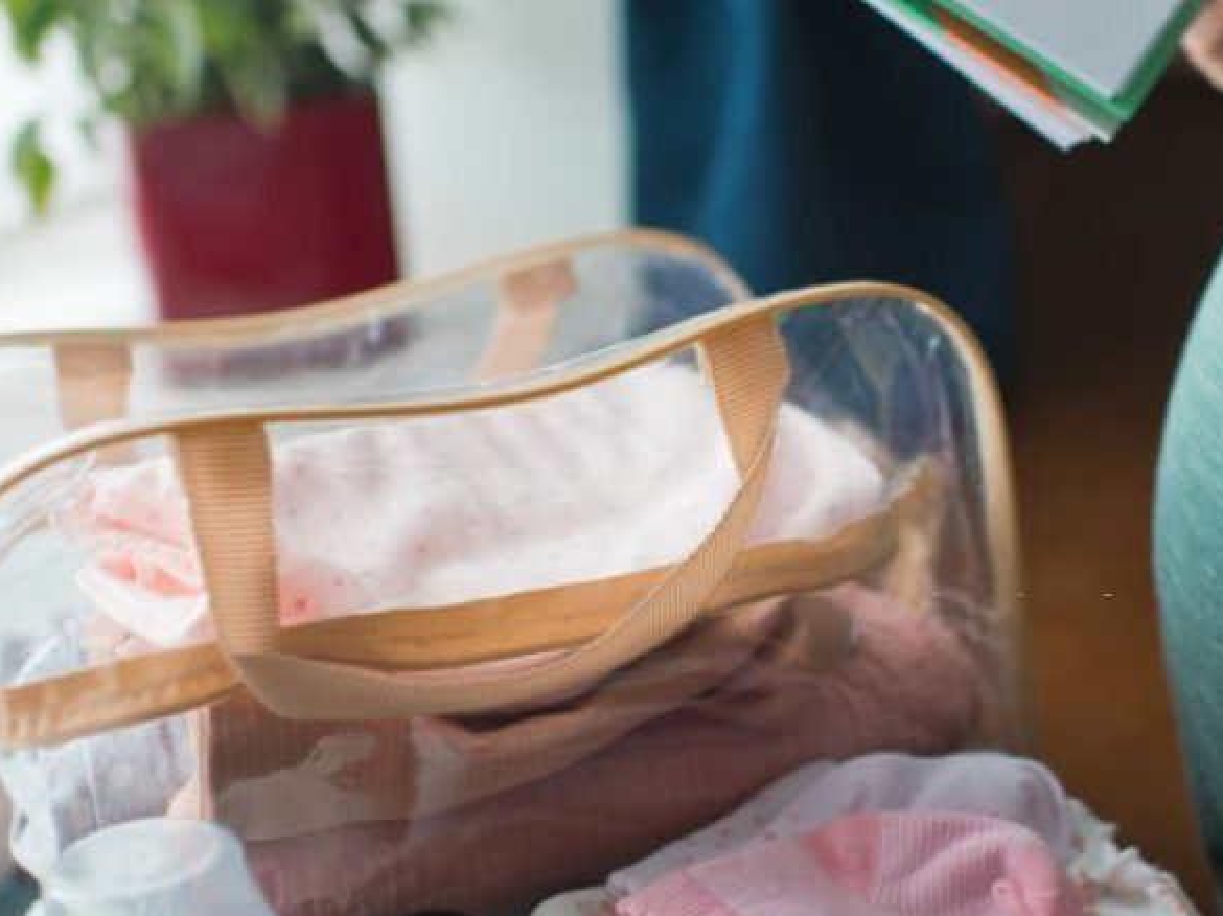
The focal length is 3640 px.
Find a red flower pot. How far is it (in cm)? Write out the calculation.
Pixel: (266, 208)
Endpoints: (141, 229), (389, 187)
Size in pixels = √((389 − 141)² + (229 − 187)²) = 252 px
Actual size ≈ 11.8 cm
Distance from the camera = focal length × actual size / size in pixels = 3640 × 11.8 / 252 = 170.4 cm
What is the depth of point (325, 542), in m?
1.10
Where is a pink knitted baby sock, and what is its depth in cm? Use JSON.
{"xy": [858, 912], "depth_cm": 111.0}
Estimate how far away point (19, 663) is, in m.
1.08
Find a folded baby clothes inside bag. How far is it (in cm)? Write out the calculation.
Pixel: (467, 502)
Endpoints: (88, 561), (862, 452)
Size in pixels = √((862 − 88)² + (561 − 452)²) = 782 px
Actual size ≈ 24.2 cm
Distance from the camera = focal length × actual size / size in pixels = 3640 × 24.2 / 782 = 112.6 cm
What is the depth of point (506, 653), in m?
1.09
